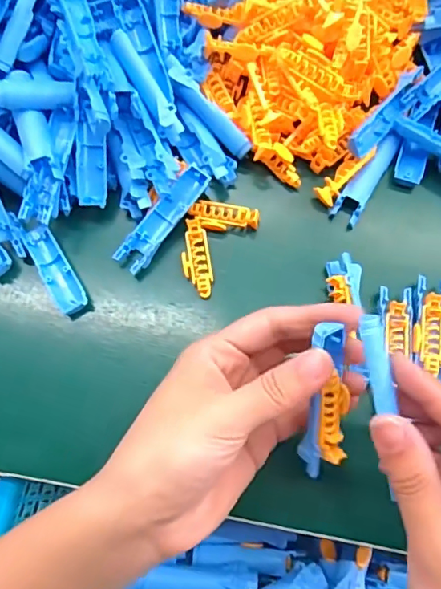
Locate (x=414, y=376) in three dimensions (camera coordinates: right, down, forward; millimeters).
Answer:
(80, 34, 204)

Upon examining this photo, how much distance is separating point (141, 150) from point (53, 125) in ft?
0.18

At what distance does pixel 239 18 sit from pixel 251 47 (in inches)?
1.10

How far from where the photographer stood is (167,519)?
0.688 ft

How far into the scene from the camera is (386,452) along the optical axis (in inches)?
7.85

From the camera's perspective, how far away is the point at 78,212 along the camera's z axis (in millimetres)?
332

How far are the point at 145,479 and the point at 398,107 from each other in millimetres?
279

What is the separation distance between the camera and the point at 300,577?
1.055ft

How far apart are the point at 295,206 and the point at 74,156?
0.15 m

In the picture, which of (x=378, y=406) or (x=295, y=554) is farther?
(x=295, y=554)

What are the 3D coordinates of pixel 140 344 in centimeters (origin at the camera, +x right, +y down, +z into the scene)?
(-4.9, 3.1, 30.8)

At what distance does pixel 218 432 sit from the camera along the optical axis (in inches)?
8.08

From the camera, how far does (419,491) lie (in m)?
0.19

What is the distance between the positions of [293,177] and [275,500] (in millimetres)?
203

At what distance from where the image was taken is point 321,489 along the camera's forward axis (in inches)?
11.90

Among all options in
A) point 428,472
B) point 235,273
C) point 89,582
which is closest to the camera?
point 428,472

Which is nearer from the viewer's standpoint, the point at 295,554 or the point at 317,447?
the point at 317,447

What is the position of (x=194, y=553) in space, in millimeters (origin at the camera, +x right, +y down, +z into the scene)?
(-18, 181, 355)

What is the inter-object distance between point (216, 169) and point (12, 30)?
0.15 m

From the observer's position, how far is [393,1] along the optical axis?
1.108ft

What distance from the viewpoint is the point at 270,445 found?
0.25m

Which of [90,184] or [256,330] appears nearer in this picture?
[256,330]

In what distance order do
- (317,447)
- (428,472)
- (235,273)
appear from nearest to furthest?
(428,472) → (317,447) → (235,273)
